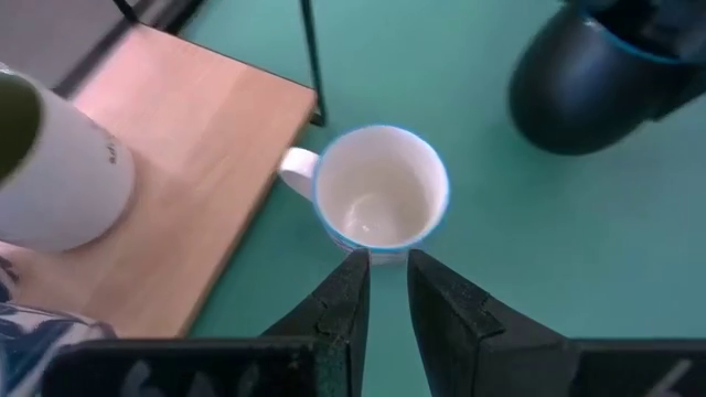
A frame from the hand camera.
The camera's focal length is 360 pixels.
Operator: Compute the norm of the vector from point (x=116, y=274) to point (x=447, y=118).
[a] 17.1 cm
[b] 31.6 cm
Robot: [b]
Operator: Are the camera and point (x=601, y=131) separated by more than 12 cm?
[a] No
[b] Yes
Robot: [b]
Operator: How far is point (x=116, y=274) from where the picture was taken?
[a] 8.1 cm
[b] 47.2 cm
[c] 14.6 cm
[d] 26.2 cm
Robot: [d]
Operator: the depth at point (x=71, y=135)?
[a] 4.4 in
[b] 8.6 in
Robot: [b]
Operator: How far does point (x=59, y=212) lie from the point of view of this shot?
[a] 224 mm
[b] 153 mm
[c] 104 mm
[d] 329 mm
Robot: [a]
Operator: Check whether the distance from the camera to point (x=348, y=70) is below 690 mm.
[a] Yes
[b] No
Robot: [a]
